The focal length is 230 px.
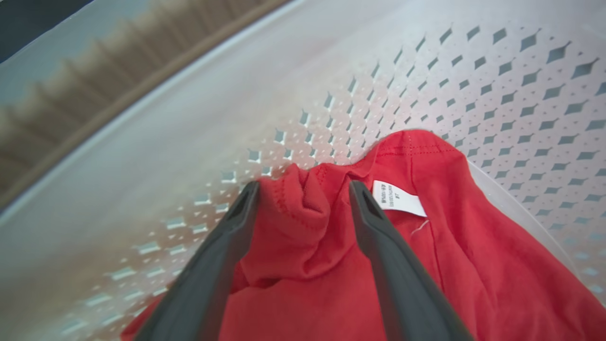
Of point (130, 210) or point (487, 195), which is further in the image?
point (487, 195)

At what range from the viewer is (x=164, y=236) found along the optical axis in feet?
0.30

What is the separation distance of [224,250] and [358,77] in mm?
91

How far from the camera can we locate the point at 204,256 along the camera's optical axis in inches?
2.82

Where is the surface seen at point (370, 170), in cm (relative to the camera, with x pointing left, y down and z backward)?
(-4.4, -0.7, -15.1)

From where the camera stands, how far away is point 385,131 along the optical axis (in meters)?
0.16

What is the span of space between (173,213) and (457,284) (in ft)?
0.46

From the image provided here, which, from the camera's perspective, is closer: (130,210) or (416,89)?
(130,210)

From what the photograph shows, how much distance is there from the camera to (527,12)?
0.292 ft

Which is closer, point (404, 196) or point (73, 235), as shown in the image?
point (73, 235)

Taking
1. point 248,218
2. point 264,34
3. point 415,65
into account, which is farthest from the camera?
point 415,65

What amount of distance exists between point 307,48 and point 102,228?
0.09m

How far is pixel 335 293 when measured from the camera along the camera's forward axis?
11.4cm

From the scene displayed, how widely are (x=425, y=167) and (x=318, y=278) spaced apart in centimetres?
10.6

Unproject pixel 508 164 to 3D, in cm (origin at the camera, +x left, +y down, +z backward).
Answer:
(-13.8, -1.2, -15.0)

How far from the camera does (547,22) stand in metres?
0.09

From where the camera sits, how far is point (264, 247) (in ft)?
0.39

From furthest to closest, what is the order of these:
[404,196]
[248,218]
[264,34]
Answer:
[404,196], [248,218], [264,34]

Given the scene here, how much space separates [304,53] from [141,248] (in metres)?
0.10

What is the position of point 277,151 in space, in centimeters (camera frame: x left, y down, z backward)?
(1.3, -1.4, -10.6)

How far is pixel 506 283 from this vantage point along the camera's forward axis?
4.91 inches

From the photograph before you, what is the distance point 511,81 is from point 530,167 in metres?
0.06

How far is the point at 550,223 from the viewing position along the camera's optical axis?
0.483 ft
